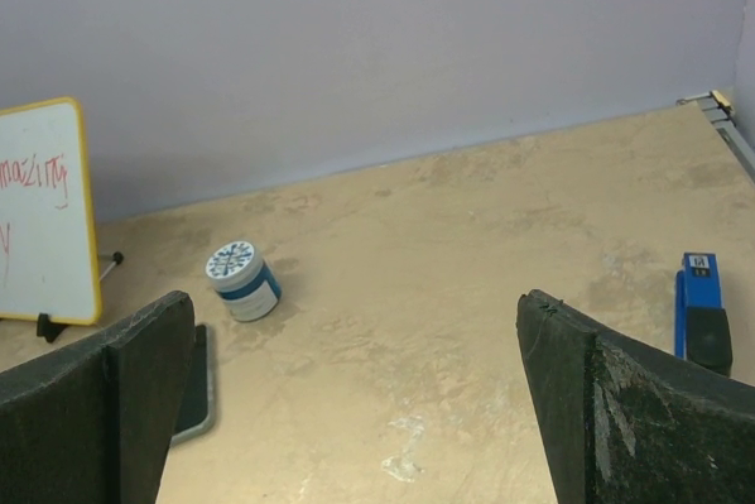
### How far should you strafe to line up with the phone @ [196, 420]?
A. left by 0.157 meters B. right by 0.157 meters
A.

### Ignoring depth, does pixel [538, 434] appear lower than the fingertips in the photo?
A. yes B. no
A.

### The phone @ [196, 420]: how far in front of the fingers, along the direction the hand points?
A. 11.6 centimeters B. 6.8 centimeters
A.

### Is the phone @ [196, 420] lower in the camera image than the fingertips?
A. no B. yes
B.

